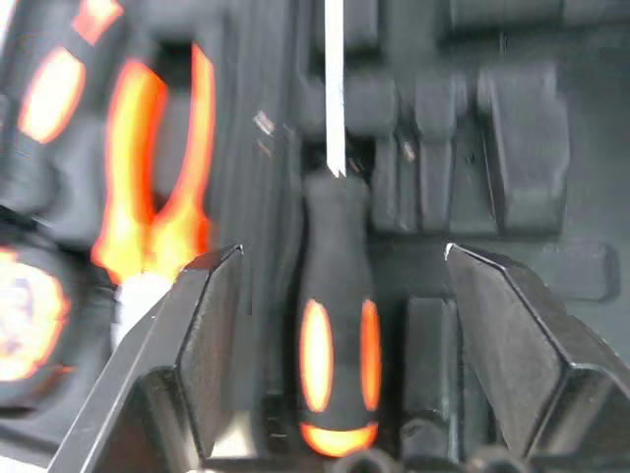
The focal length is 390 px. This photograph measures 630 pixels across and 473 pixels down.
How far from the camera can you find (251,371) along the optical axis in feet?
0.376

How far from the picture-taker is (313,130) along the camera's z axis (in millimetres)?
134

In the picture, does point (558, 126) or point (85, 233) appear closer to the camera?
point (558, 126)

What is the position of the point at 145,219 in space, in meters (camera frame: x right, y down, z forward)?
(-0.061, -0.007, 0.139)

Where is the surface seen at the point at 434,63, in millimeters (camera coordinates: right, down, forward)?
(40, -59, 130)

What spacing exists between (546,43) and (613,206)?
0.192 feet

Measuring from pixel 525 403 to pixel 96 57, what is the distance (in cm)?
19.1

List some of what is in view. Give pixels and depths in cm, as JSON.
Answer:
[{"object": "black-and-orange screwdriver", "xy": [335, 326], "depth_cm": 11.3}]

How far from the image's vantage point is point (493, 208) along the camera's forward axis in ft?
0.381

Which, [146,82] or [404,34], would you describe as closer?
[404,34]

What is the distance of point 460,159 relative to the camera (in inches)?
4.74

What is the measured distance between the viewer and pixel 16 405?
14.2cm

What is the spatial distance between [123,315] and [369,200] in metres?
0.094

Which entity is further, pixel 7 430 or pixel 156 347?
pixel 7 430

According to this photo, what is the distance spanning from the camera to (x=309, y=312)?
0.116 meters

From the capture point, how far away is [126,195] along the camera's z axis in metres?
0.140

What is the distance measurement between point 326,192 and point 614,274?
0.088 m

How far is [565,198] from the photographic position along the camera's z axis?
4.37 inches
